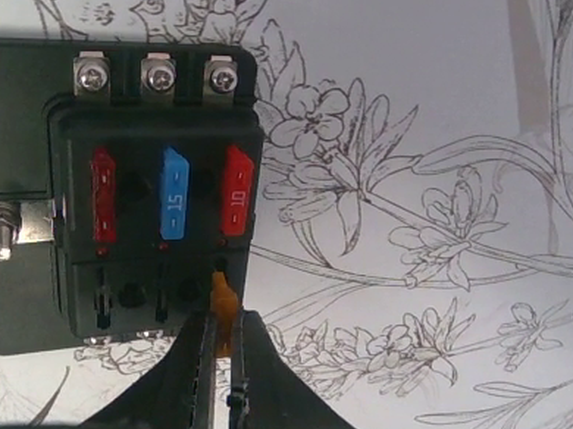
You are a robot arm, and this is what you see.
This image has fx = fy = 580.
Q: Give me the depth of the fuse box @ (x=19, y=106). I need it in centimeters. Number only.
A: 12.6
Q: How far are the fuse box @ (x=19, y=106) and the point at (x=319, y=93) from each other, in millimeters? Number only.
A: 77
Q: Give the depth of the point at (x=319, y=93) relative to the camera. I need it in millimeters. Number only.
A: 161
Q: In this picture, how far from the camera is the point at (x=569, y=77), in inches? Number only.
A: 7.6
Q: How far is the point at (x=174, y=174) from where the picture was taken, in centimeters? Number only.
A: 12.7
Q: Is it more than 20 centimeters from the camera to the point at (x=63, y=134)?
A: No.
